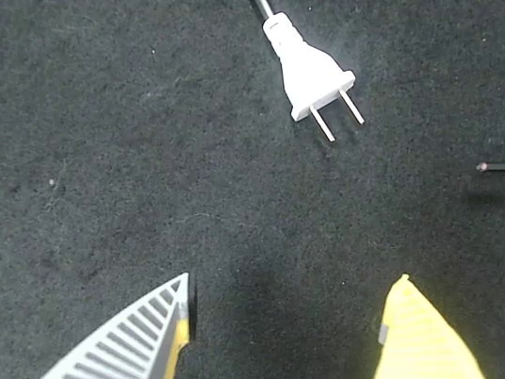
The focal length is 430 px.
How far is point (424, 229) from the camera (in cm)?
16.1
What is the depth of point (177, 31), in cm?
16.5
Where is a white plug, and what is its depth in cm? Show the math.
Pixel: (316, 80)
Edge pixels: (284, 84), (339, 65)
Size in pixels = √((339 − 284)² + (84 − 65)²) = 58 px
Real size ≈ 2.0 cm
Depth = focal length × real size / size in pixels = 430 × 2.0 / 58 = 14.8 cm
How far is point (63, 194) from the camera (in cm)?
16.0
